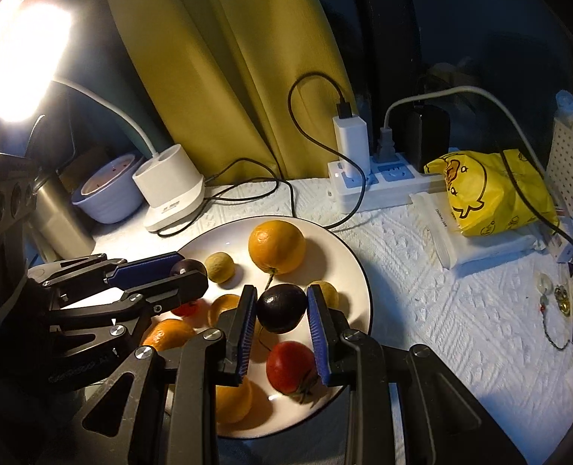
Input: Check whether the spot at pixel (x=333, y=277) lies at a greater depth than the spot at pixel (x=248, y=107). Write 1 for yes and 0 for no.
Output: 0
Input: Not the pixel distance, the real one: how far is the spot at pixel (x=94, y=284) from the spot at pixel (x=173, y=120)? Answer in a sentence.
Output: The direct distance between the spot at pixel (x=94, y=284) and the spot at pixel (x=173, y=120) works out to 25.0 centimeters.
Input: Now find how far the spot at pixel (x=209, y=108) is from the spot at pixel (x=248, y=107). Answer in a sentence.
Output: The distance from the spot at pixel (x=248, y=107) to the spot at pixel (x=209, y=108) is 5.0 centimeters.
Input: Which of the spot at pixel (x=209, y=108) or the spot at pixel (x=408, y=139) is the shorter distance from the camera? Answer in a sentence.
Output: Out of the spot at pixel (x=209, y=108) and the spot at pixel (x=408, y=139), closest to the camera is the spot at pixel (x=408, y=139).
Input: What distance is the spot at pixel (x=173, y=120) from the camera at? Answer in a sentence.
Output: Seen from the camera, the spot at pixel (x=173, y=120) lies at a depth of 26.9 centimeters.
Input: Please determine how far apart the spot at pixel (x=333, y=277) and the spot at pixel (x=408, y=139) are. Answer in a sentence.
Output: Measured in 3D, the distance from the spot at pixel (x=333, y=277) to the spot at pixel (x=408, y=139) is 16.7 centimeters.
